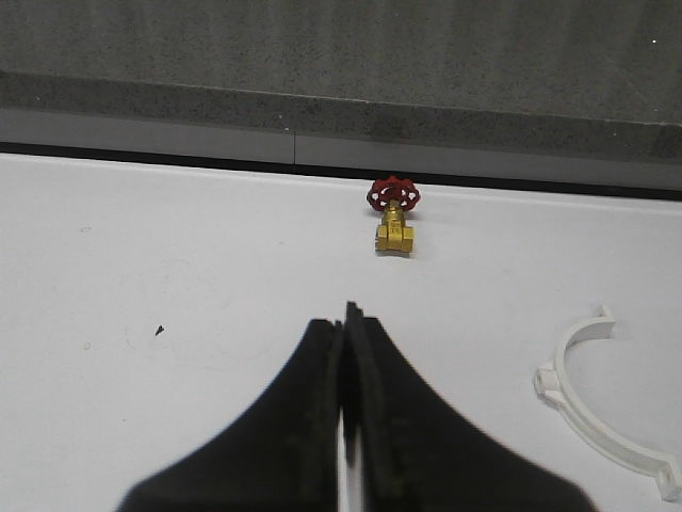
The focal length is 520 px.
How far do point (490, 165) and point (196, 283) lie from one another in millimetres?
334

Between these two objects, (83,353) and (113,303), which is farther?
(113,303)

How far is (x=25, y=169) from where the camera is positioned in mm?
560

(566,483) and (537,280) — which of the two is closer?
(566,483)

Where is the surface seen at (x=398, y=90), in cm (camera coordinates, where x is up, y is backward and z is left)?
(14.8, -54.7, -5.9)

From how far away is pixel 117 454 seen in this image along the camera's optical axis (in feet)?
1.093

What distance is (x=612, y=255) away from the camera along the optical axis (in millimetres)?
511

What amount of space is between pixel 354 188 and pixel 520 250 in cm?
18.4

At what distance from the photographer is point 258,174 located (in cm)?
58.1

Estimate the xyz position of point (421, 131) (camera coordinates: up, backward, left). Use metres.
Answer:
(0.104, -0.544, -0.083)

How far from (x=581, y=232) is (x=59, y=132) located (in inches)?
22.10

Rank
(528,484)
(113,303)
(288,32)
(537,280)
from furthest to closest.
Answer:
(288,32)
(537,280)
(113,303)
(528,484)

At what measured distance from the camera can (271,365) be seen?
0.392 m

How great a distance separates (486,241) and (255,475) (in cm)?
48.0

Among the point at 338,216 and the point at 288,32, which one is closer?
the point at 338,216

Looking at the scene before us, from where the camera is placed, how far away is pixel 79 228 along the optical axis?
0.494 m

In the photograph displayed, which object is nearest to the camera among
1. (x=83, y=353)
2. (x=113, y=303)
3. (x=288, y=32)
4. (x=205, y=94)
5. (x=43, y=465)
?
(x=43, y=465)

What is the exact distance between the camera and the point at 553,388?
0.377m

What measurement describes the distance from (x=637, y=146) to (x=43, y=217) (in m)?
0.590

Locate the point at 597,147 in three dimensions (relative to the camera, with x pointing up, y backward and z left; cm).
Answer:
(8.6, -53.8, -26.1)

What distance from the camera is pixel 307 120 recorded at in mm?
542

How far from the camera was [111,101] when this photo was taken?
538mm

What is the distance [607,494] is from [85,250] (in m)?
0.448
